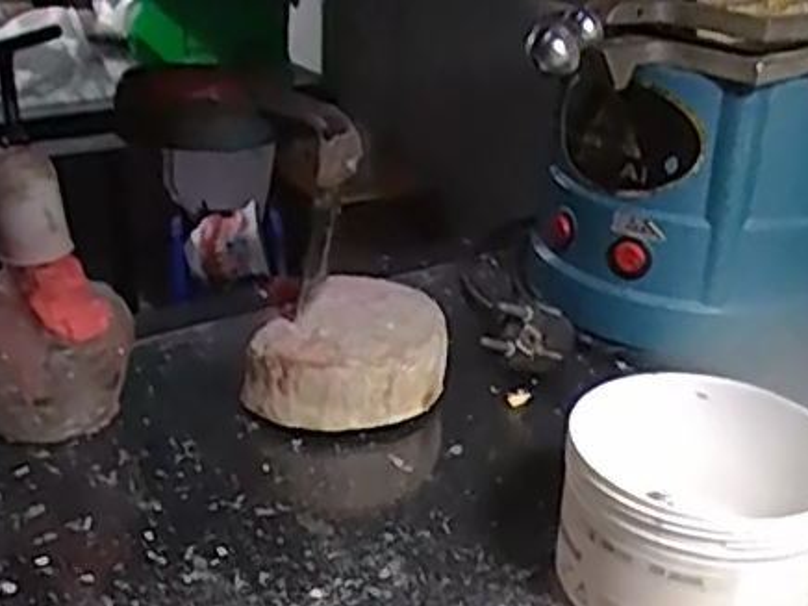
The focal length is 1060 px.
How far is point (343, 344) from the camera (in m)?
0.464
